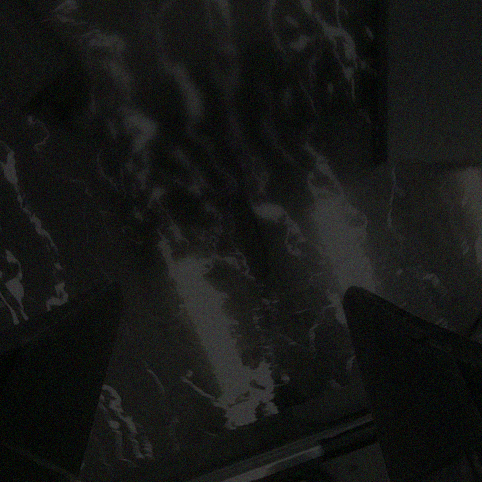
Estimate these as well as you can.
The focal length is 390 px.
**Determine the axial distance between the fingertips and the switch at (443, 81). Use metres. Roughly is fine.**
0.23

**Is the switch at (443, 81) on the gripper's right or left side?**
right

